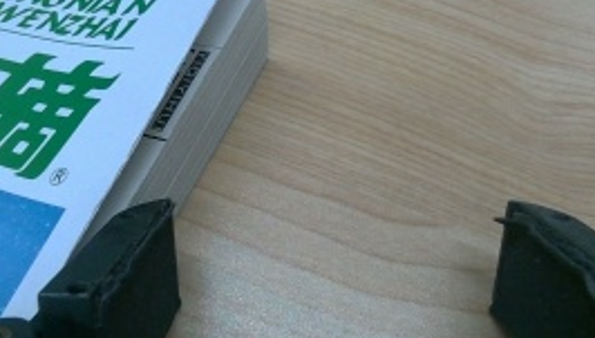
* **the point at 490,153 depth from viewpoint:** 5 in.
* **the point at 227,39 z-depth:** 5 in.
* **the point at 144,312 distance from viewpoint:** 3 in.
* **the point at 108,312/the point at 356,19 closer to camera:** The point at 108,312.
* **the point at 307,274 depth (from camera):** 4 in.
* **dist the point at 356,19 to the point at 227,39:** 2 in.
